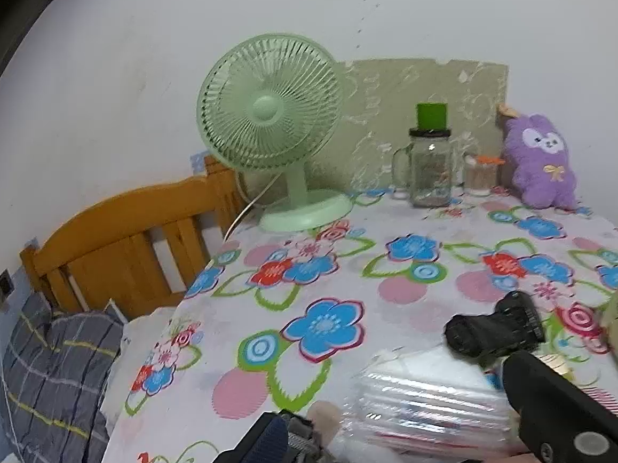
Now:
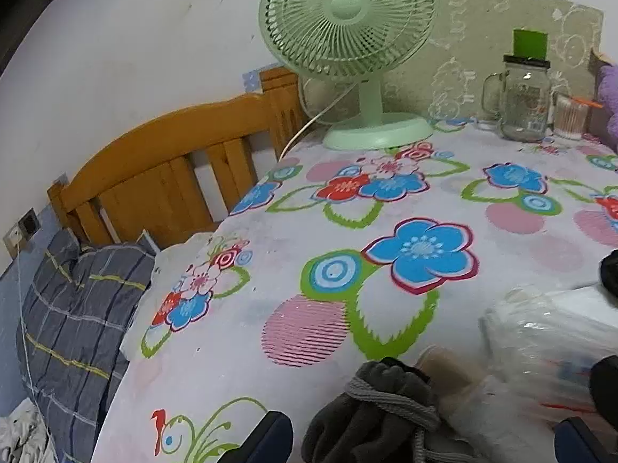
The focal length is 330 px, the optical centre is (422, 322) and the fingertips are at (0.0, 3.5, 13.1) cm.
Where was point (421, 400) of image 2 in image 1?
[301, 435]
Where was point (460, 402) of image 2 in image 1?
[333, 437]
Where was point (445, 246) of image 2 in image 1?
[342, 321]
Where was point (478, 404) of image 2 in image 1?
[343, 437]
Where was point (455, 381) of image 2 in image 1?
[329, 423]
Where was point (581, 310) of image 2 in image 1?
[422, 367]
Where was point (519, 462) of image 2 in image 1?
out of view
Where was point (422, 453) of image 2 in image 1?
out of view
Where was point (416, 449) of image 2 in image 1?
out of view
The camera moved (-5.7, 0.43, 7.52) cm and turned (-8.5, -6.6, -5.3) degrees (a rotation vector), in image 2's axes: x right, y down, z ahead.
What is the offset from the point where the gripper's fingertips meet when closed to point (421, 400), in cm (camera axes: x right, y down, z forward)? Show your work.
Same point in image 1: (301, 435)
Lens distortion: too large to triangulate
Depth ≈ 12.4 cm
Right of the camera = (x − centre x) × depth ÷ focal length = (421 − 422) × 12.4 ÷ 330 = 0.0 cm
Down from the camera = (y − centre y) × depth ÷ focal length = (400 − 322) × 12.4 ÷ 330 = 2.9 cm
Offset = (right, down, depth) − fingertips = (0.0, 2.9, 12.4) − (0.0, 3.5, 13.1) = (0.0, -0.6, -0.7) cm
Would the fingertips close on that exact spot? yes
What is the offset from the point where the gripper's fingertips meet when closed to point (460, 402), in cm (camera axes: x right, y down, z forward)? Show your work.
Same point in image 1: (333, 437)
Lens distortion: too large to triangulate
Depth ≈ 14.4 cm
Right of the camera = (x − centre x) × depth ÷ focal length = (460 − 422) × 14.4 ÷ 330 = 1.7 cm
Down from the camera = (y − centre y) × depth ÷ focal length = (402 − 322) × 14.4 ÷ 330 = 3.5 cm
Offset = (right, down, depth) − fingertips = (1.7, 3.5, 14.4) − (0.0, 3.5, 13.1) = (1.7, 0.0, 1.3) cm
Would the fingertips close on that exact spot? maybe
